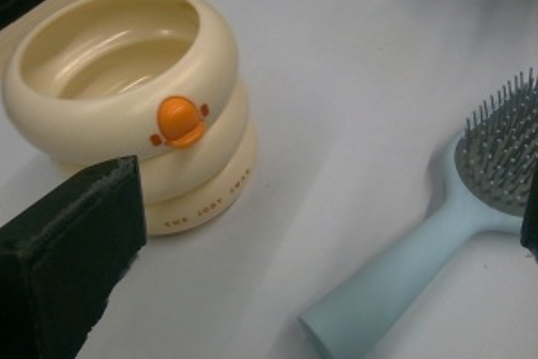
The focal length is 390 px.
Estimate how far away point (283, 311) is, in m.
0.19
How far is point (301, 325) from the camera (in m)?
0.19
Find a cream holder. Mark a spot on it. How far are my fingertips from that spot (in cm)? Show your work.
Where the fingertips would meet: at (331, 170), depth ≈ 11.4 cm
Cream holder: at (142, 97), depth ≈ 14.7 cm
Ahead = object depth − fingertip depth = 14.7 − 11.4 = 3.3 cm
Right of the fingertips ≈ -6.9 cm
Down from the fingertips ≈ -2.5 cm
Distance = √(ahead² + right² + down²) = √(3.3² + (-6.9)² + (-2.5)²) = 8.0 cm
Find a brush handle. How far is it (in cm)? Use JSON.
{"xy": [347, 320], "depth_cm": 16.2}
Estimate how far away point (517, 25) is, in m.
0.32
